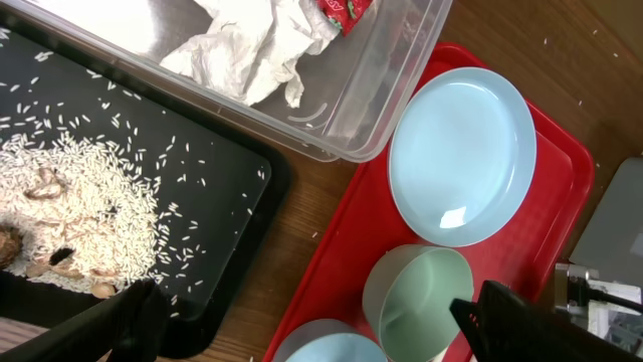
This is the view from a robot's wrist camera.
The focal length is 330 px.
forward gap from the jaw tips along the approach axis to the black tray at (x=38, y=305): 11.1 cm.
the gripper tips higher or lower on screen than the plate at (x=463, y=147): Lower.
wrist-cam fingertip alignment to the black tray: 21.9 cm to the left, then 12.3 cm down.
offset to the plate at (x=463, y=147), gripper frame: 15.4 cm to the right, then 4.9 cm down, then 26.4 cm forward.
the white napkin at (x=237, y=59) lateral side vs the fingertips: Left.
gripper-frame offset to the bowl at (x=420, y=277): 10.9 cm to the right, then 18.1 cm down, then 20.7 cm forward.
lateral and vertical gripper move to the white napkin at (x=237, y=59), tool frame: 6.3 cm to the left, then 4.7 cm up.
